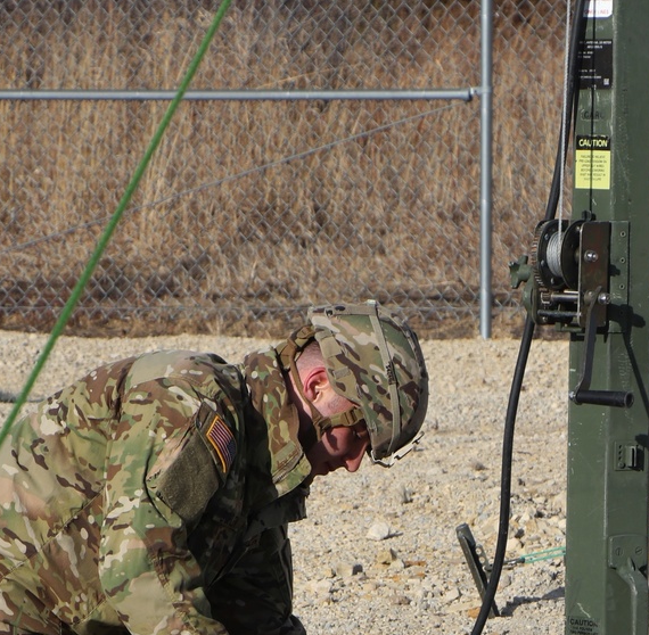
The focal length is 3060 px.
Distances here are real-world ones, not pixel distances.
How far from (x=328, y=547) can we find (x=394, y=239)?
7.91m

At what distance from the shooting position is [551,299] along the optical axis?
6.32 metres

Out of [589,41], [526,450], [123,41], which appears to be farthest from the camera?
[123,41]

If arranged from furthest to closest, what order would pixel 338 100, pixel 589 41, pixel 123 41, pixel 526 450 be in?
pixel 123 41 > pixel 338 100 > pixel 526 450 > pixel 589 41

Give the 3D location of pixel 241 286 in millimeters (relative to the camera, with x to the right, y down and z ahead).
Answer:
(-549, -208, 20393)

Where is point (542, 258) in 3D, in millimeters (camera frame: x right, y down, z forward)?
(448, -121, 6283)

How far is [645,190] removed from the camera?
6.31 m

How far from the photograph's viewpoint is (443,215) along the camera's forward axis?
20.1m

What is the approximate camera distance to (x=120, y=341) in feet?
61.5

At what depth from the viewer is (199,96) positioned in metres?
16.7

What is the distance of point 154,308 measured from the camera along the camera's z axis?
18.9 m

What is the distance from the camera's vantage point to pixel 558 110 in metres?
19.9

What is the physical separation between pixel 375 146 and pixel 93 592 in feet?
43.8

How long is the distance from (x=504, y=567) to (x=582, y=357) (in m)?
5.35

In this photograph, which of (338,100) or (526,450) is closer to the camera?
(526,450)

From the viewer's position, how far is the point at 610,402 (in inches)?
242

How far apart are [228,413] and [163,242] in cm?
1431

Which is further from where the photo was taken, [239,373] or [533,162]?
[533,162]

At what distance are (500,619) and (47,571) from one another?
12.8 ft

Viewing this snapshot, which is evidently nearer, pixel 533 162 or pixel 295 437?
pixel 295 437

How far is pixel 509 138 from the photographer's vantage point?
20147mm

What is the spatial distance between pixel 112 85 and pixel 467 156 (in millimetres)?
3333

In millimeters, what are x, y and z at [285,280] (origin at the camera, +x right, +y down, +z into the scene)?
(-261, -246, 20356)
